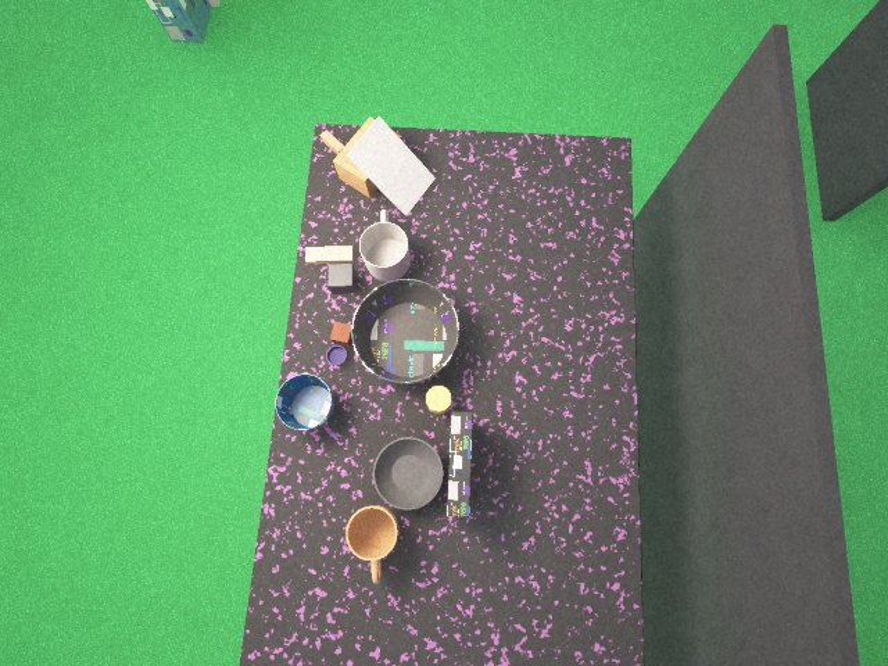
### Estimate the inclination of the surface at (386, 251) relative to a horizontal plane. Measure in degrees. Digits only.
0

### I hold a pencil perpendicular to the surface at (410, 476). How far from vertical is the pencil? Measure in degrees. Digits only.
0

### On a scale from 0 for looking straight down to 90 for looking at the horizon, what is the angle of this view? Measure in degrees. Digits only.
15

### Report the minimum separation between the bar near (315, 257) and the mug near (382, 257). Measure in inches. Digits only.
1

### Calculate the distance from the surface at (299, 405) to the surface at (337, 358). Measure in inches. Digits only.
4

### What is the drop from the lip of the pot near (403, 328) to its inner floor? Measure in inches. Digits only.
3

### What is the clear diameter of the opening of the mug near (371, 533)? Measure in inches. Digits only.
3

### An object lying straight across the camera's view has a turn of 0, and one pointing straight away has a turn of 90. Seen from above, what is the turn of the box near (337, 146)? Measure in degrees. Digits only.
44

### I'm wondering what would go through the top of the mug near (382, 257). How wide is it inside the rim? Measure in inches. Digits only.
3

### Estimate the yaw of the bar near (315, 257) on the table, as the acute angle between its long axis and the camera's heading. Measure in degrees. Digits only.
88

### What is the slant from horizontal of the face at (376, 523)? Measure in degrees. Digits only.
0

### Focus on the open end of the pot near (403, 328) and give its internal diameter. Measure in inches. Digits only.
7

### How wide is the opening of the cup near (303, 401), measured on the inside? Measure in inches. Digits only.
3

